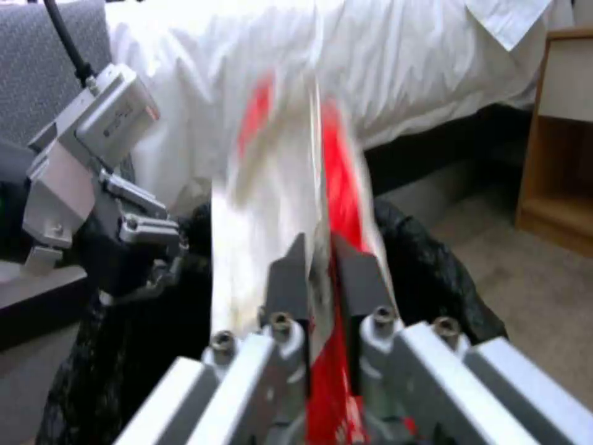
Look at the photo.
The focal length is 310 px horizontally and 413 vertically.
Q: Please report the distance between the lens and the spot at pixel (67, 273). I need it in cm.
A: 47
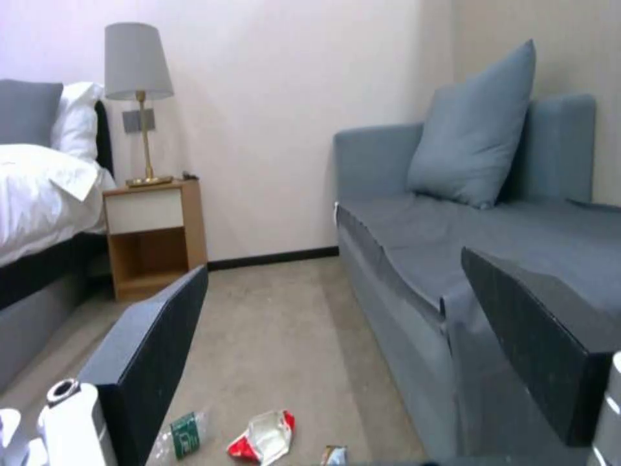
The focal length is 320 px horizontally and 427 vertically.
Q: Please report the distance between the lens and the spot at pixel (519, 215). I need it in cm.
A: 97
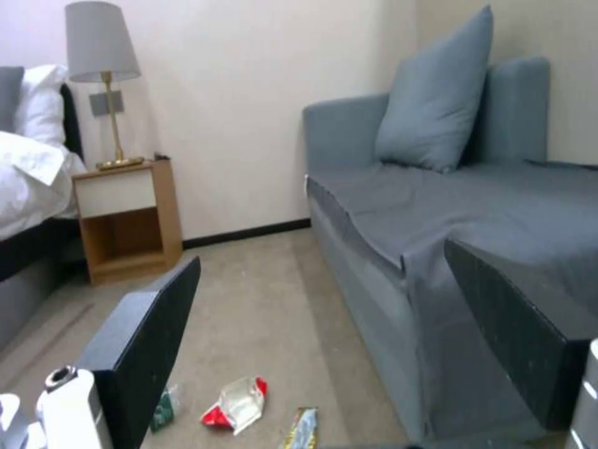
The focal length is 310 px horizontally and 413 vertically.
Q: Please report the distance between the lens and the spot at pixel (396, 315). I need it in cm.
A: 55
